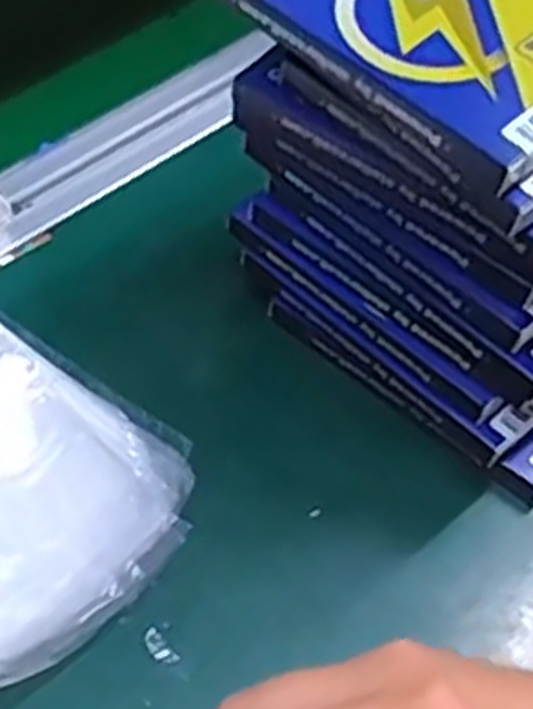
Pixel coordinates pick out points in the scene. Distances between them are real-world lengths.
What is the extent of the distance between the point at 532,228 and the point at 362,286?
3.31 inches

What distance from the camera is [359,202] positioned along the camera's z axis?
395 millimetres

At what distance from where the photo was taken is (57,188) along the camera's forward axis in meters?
0.497

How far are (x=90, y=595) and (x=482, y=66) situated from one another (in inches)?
8.54

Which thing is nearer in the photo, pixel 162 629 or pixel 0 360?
pixel 162 629

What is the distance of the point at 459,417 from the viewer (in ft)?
1.331

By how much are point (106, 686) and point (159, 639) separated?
0.025m

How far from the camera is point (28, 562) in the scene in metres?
0.368

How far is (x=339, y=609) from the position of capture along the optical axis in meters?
0.384

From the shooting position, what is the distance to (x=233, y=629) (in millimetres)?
373

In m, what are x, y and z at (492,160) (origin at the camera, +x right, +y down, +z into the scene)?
(0.066, -0.057, 0.327)

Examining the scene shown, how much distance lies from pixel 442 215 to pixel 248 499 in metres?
0.127

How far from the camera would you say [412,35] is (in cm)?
35.0

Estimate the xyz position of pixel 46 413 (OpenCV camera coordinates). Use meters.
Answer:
(-0.085, 0.023, 0.405)

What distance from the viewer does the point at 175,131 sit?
0.478 m

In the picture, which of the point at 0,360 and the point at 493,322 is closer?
the point at 493,322

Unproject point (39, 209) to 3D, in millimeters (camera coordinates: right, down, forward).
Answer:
(-107, -67, 497)

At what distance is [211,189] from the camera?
48.4cm

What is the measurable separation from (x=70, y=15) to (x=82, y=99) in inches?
3.42
